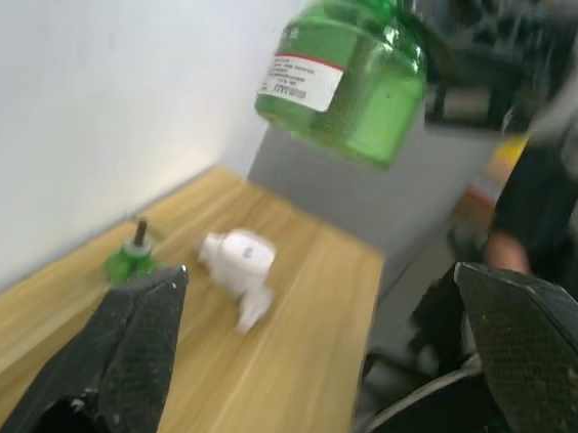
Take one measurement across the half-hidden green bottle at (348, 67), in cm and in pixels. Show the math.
Actual size: about 5.6 cm
Opposite edges: (280, 39), (422, 98)
Apparent size = sqrt((422 - 280)^2 + (98 - 39)^2) = 154 px
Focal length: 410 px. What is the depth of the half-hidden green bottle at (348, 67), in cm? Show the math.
Distance from the camera = focal length * actual size / apparent size = 410 * 5.6 / 154 = 14.9 cm
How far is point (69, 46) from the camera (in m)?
0.25
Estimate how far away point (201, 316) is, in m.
0.37
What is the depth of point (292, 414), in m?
0.33
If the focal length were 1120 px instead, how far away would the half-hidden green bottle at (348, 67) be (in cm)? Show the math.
Distance from the camera = focal length * actual size / apparent size = 1120 * 5.6 / 154 = 40.7 cm
